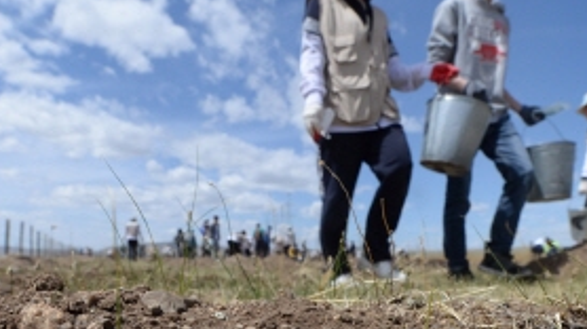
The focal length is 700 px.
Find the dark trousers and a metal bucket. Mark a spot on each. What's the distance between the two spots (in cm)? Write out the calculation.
Dark trousers: at (345, 182), depth ≈ 315.4 cm
Metal bucket: at (452, 133), depth ≈ 341.9 cm
Difference in the image plane ≈ 59.9 cm
Depth difference = 341.9 − 315.4 = 26.5 cm
Straight-line distance = √(difference in the image plane² + depth difference²) = √(59.9² + 26.5²) = 65.5 cm
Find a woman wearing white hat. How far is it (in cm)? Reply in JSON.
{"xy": [360, 100], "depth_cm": 308.6}
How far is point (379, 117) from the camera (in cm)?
314.4
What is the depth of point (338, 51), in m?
3.084
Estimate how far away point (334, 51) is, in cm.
309.4
